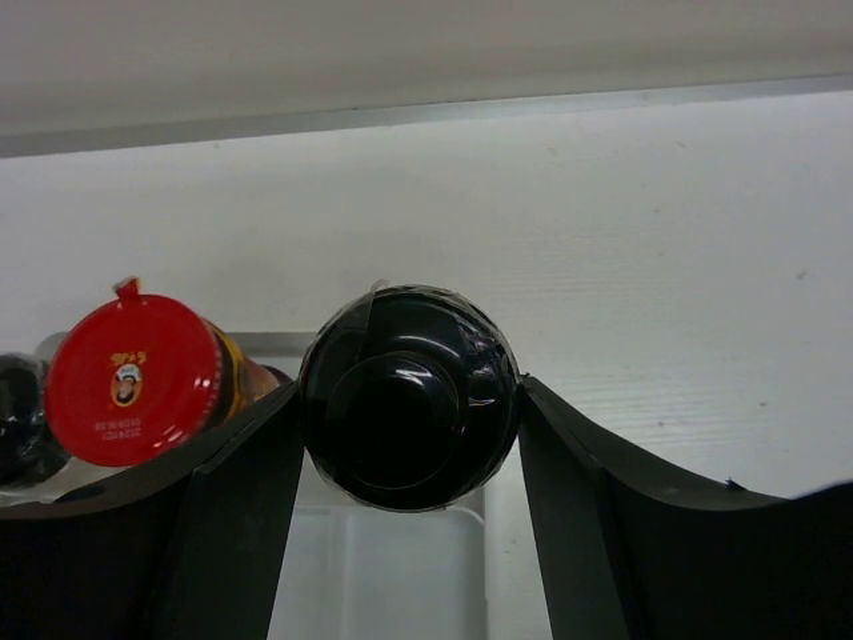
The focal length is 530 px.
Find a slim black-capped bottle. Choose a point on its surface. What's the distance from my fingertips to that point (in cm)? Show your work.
Where the fingertips would meet: at (411, 392), depth ≈ 14.9 cm
Slim black-capped bottle: at (409, 374), depth ≈ 12.9 cm
Ahead = object depth − fingertip depth = 12.9 − 14.9 = -2.0 cm
Right of the fingertips ≈ 0.0 cm
Down from the fingertips ≈ -0.7 cm
Distance = √(ahead² + right² + down²) = √((-2.0)² + 0.0² + (-0.7)²) = 2.1 cm
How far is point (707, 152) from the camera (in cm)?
36.2
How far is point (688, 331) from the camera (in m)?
0.32
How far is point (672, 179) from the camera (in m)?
0.36
